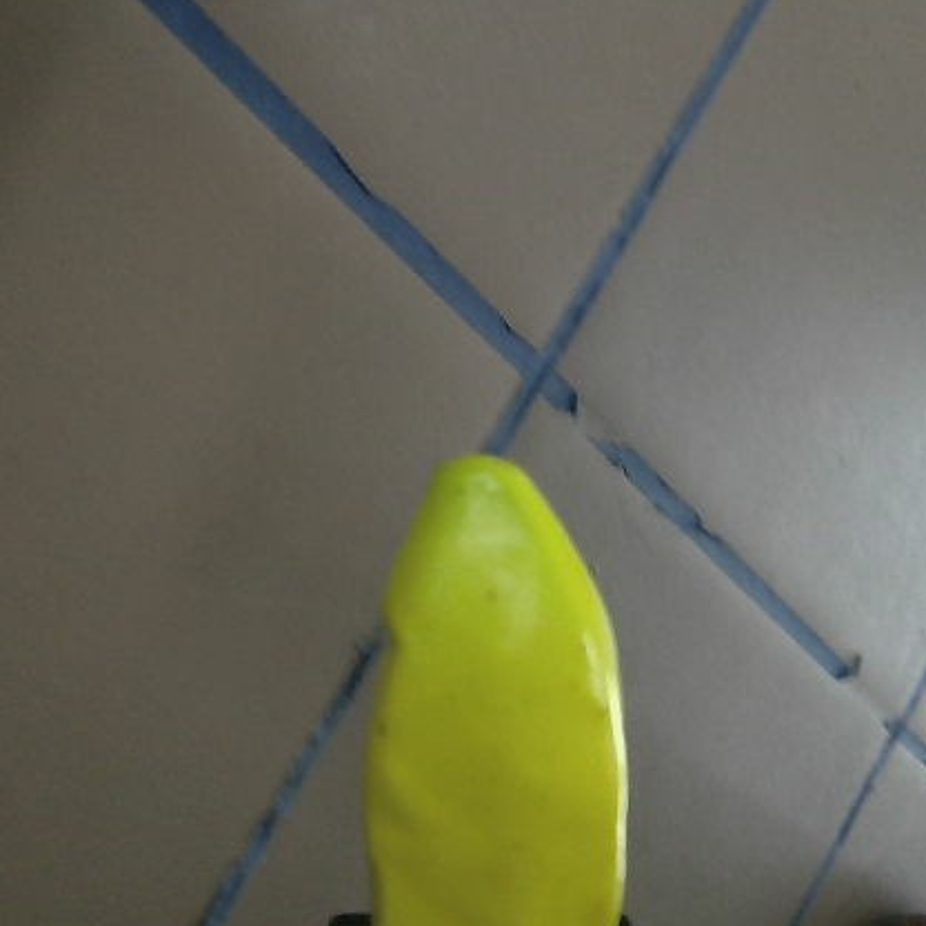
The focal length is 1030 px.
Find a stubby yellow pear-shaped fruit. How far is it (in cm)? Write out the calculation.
Location: (494, 802)
Opposite edges: (378, 701), (618, 701)
Apparent size = 618 − 378 = 240 px
True size ≈ 3.6 cm
Distance from the camera = focal length × true size / apparent size = 1030 × 3.6 / 240 = 15.4 cm
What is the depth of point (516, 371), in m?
0.359
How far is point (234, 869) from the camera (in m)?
0.342
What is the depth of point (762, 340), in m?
0.437
